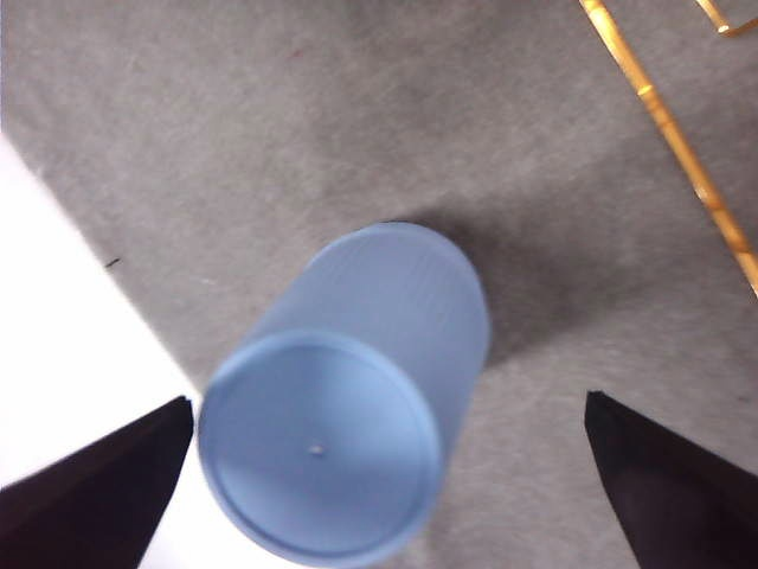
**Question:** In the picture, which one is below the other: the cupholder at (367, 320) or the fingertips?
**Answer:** the fingertips

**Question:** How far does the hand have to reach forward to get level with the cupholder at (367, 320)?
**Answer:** about 0.01 meters

